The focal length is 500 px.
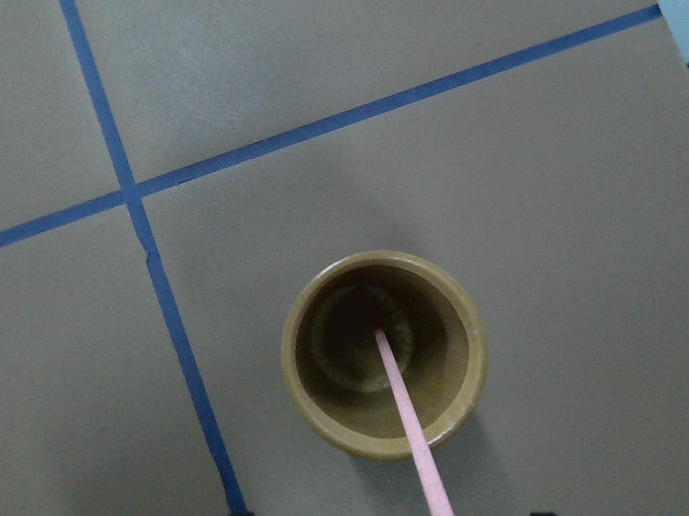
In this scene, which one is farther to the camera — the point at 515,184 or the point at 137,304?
the point at 515,184

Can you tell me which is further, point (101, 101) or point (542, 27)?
point (542, 27)

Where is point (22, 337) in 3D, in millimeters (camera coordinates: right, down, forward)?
(-205, 51, 315)

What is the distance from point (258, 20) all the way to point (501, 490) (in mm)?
356

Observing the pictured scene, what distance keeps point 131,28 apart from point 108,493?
1.006ft

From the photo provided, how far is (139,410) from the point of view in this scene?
12.39 inches

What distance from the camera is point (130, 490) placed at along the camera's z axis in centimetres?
30.9

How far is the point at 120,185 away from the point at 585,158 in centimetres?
31.9

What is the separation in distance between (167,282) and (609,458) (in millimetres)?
313

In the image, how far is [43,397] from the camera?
0.312 m

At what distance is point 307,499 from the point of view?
315mm

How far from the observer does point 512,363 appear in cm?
33.1

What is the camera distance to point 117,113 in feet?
1.094

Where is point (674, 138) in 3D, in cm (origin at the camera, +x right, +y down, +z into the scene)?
(23.6, -8.5, 35.5)

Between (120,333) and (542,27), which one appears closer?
(120,333)

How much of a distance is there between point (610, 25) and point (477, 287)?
0.219m

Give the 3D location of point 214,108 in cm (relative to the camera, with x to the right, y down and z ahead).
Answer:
(-8.9, -10.1, 33.8)

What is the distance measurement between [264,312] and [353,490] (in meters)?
0.128

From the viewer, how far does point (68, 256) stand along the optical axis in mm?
322

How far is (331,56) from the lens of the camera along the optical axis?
0.348 meters

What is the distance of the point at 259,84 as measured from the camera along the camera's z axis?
34.2cm
